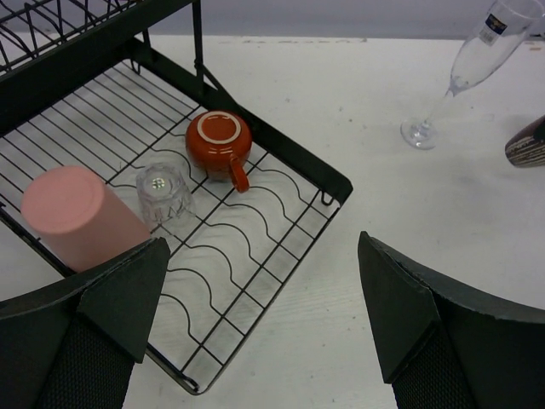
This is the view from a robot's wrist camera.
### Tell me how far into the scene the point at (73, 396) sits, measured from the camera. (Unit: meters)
0.084 m

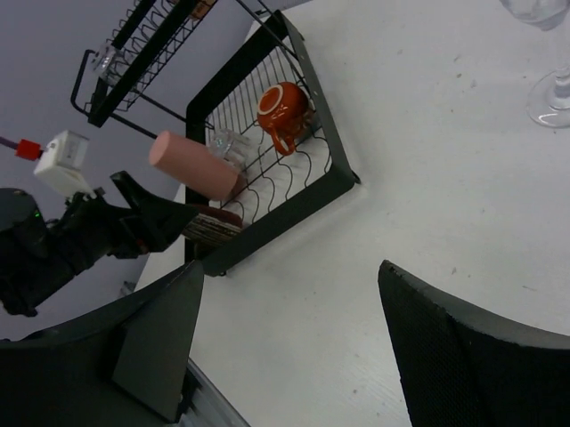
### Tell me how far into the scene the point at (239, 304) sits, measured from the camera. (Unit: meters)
0.528 m

